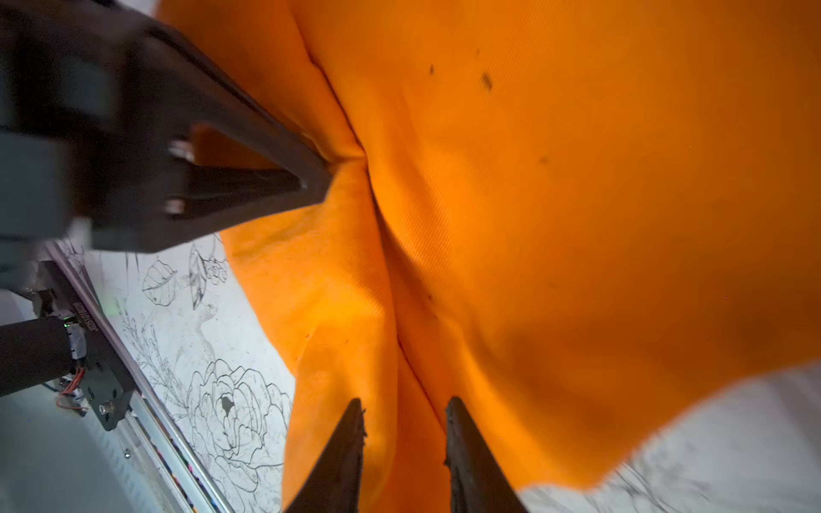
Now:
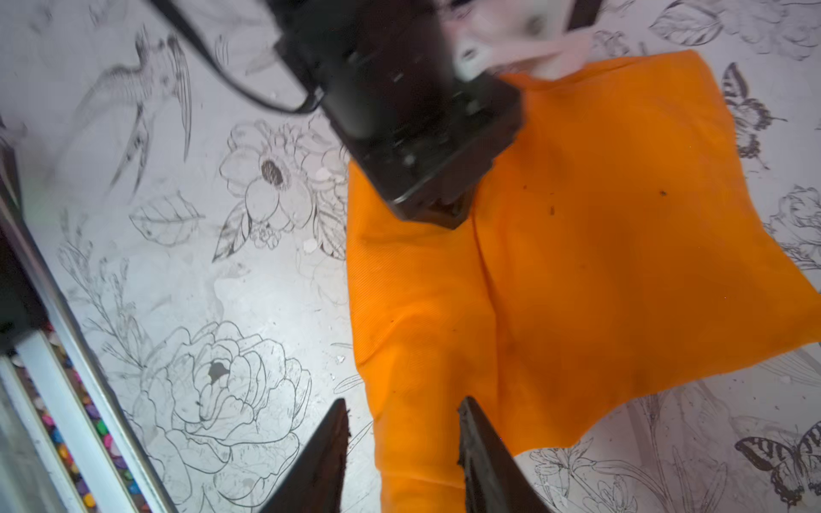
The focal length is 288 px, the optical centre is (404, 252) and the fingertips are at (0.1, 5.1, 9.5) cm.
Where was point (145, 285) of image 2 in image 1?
[167, 342]
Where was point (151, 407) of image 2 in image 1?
[201, 439]
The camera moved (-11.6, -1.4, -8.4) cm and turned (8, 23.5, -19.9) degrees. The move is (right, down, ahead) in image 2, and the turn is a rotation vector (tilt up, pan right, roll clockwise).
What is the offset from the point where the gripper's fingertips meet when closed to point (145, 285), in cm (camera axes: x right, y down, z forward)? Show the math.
In image 1: (167, 342)
Lens distortion: small
Corrected for the turn = (167, 342) rotated by (-8, -23.5, 19.9) degrees = (-238, 284)
Disparity in x = -238 - 145 = -383 px
Pixels from centre = -238 - 404 = -642 px
Depth = (focal length · move right - pixels from centre · move ahead) / disparity = (288 · (-11.6) - (-642) · (-8.4)) / (-383) = (-3340.8 - 5392.8) / (-383) = -8733.6 / (-383) = 22.8 cm
Right of the camera = (x - centre x) · depth / focal length = (145 - 404) · 22.8 / 288 = -20.5 cm
Down from the camera = (y - centre y) · depth / focal length = (285 - 252) · 22.8 / 288 = 2.6 cm
From the fingertips = (right, down, depth) - fingertips = (-20.5, 2.6, 22.8) - (0.1, 5.1, 9.5) = (-20.6, -2.5, 13.3) cm
Would the fingertips close on that exact spot? no
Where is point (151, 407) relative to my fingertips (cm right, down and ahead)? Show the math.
In image 1: (201, 439)
Lens distortion: small
Corrected for the turn = (201, 439) rotated by (-8, -23.5, 19.9) degrees = (-269, 483)
Disparity in x = -269 - 151 = -420 px
Pixels from centre = -269 - 404 = -673 px
Depth = (focal length · move right - pixels from centre · move ahead) / disparity = (288 · (-11.6) - (-673) · (-8.4)) / (-420) = (-3340.8 - 5653.2) / (-420) = -8994 / (-420) = 21.4 cm
Right of the camera ≈ -18.8 cm
Down from the camera ≈ 10.8 cm
From the fingertips = (right, down, depth) - fingertips = (-18.8, 10.8, 21.4) - (0.1, 5.1, 9.5) = (-18.9, 5.7, 11.9) cm
Would the fingertips close on that exact spot? no
